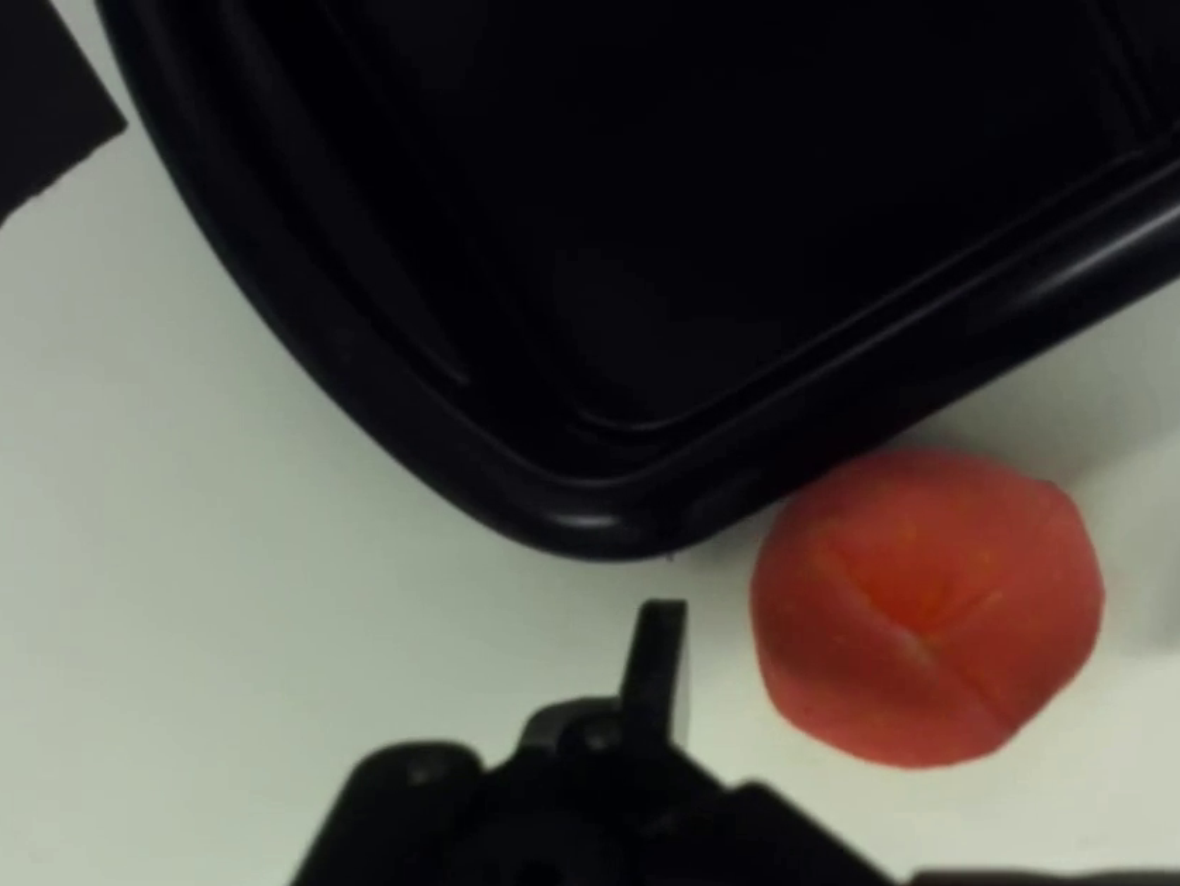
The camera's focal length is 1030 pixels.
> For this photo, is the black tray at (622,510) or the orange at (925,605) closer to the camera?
the orange
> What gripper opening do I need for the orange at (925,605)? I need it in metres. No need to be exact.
around 0.05m
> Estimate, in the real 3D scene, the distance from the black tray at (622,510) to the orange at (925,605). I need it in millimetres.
around 53mm
